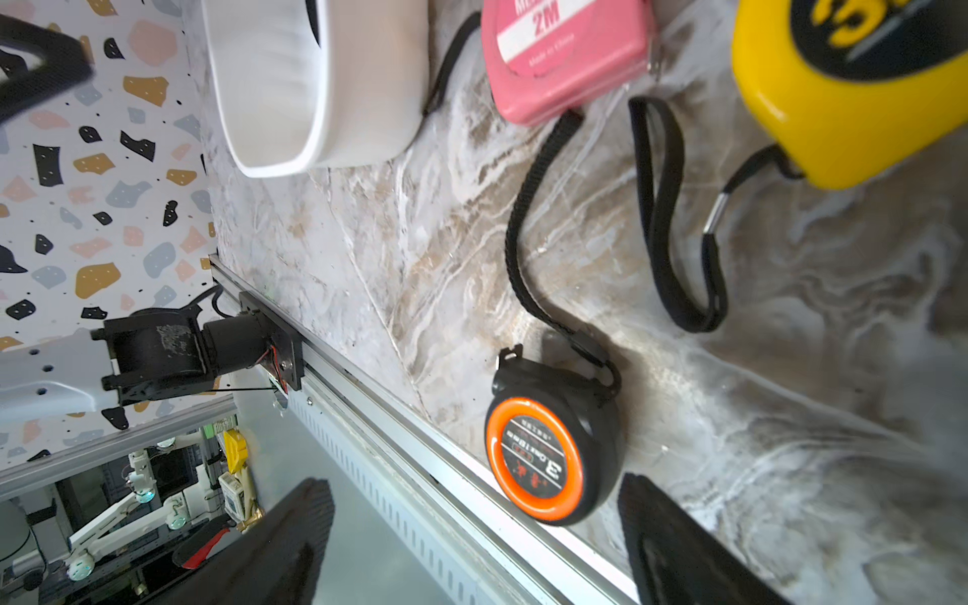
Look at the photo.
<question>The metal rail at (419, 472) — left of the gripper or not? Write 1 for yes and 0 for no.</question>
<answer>1</answer>
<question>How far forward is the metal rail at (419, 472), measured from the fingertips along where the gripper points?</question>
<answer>12.1 cm</answer>
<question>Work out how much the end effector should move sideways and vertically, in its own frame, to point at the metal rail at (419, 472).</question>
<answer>left 4.7 cm; down 14.5 cm</answer>
